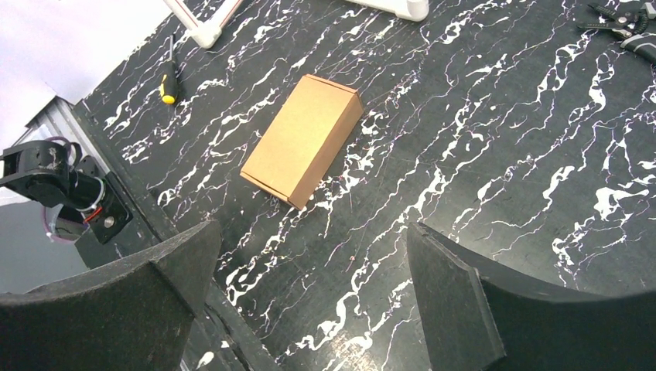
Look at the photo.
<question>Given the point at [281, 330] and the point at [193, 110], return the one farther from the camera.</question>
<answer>My answer is the point at [193, 110].</answer>
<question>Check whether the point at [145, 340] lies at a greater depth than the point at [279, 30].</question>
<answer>nope</answer>
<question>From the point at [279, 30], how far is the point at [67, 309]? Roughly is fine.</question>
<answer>About 65 cm apart.</answer>
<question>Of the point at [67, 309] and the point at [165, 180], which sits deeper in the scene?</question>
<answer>Probably the point at [165, 180].</answer>
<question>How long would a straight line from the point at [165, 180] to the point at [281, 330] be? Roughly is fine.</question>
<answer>Close to 33 cm.</answer>
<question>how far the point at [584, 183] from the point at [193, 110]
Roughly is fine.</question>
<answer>The distance is about 62 cm.</answer>
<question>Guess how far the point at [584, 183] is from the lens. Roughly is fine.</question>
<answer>It's about 39 cm away.</answer>
